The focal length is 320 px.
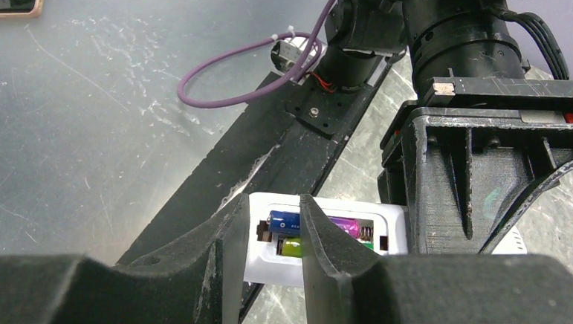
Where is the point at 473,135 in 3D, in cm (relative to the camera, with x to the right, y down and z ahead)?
(8.7, -1.2, 15.0)

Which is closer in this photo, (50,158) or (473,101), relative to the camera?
(473,101)

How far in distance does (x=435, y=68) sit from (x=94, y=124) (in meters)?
0.34

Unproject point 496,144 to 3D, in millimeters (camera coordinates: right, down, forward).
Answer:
(99, -8, 151)

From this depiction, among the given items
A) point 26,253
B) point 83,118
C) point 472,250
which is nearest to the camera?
point 472,250

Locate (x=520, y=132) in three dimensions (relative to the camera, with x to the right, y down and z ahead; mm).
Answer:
(108, -14, 147)

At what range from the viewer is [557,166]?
0.492 feet

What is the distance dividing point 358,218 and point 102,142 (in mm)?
303

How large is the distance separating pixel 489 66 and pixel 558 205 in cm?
35.4

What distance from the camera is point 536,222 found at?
15.43 inches

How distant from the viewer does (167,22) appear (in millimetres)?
446

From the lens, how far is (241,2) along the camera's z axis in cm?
49.0

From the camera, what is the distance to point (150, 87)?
38.9 cm

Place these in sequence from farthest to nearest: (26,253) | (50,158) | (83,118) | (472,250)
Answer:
(83,118) > (50,158) > (26,253) > (472,250)

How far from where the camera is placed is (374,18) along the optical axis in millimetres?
311

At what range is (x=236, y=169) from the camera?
354mm

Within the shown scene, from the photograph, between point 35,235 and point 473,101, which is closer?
point 473,101

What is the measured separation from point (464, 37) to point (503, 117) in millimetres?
59

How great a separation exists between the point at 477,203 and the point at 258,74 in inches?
13.13

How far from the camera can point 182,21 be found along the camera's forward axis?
1.481 feet

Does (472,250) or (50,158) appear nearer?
(472,250)

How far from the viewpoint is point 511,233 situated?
0.509 feet

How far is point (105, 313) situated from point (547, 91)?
0.19m
